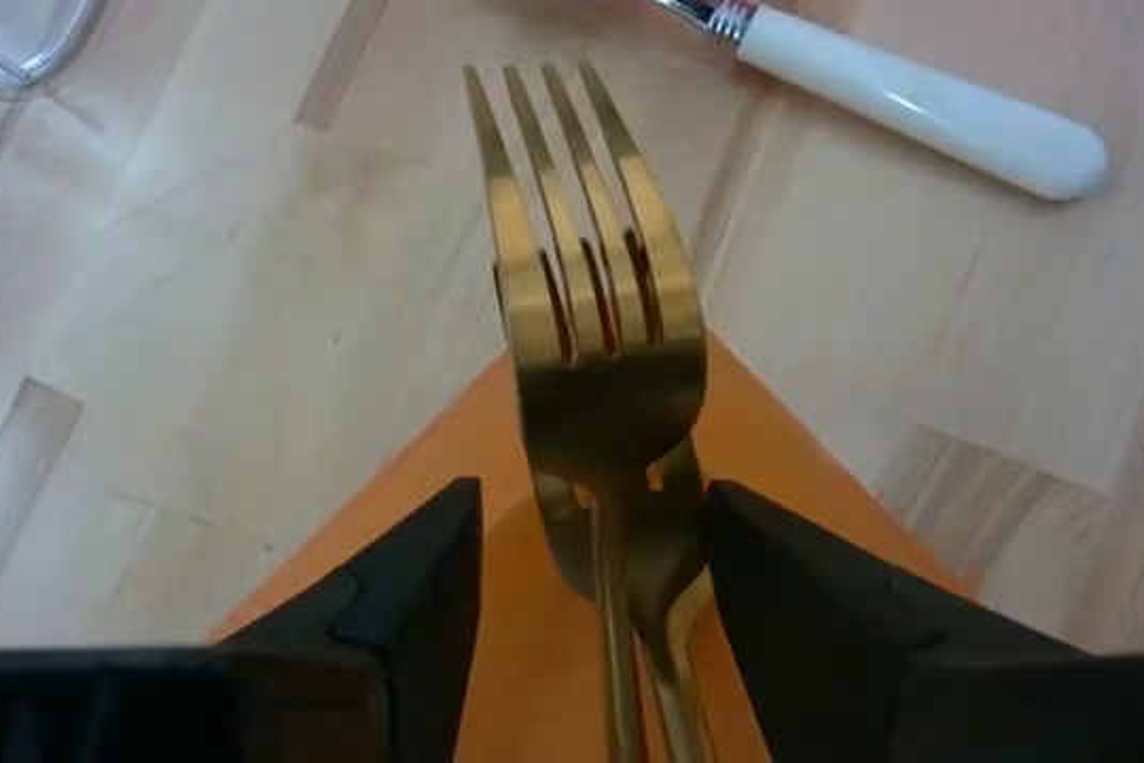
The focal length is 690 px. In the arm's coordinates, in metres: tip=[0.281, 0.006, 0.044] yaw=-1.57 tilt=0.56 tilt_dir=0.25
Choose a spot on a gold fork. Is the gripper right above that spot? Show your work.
Gold fork: pixel (590, 338)
Spot straight below the gripper: (596, 507)
Gap right in the image: about 0.001 m
Gap up in the image: about 0.021 m
Image right, in the arm's axes = (cos(yaw), sin(yaw)) = (cos(-1.57), sin(-1.57)) = (0.001, -1.000)
Image up, in the arm's axes = (-sin(yaw), cos(yaw)) = (1.000, 0.001)
Move = gap right * image right + gap up * image up = 0.001 * (0.001, -1.000) + 0.021 * (1.000, 0.001) = (0.021, -0.001) m
Target = tip + move = (0.281, 0.006) + (0.021, -0.001) = (0.302, 0.005) m
Distance to move = sqrt(0.021^2 + (-0.001)^2) = 0.021 m
Lined up (within 0.02 m)? 0.021 >= 0.02, so no
